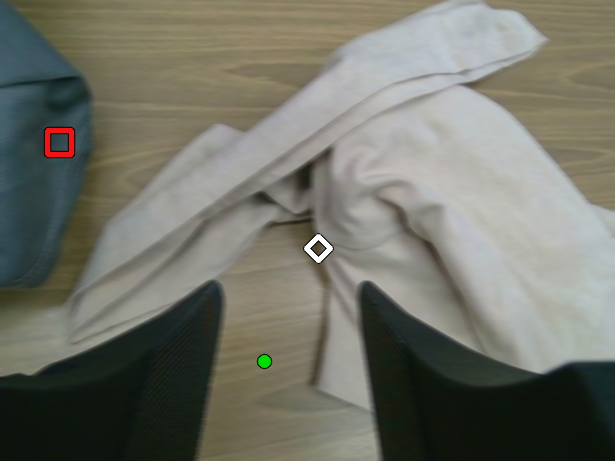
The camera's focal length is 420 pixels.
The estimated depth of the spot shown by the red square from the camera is 21.0 cm.
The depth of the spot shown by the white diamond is 27.5 cm.
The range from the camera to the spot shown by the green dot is 25.0 cm.
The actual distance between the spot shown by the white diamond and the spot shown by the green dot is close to 8.0 cm.
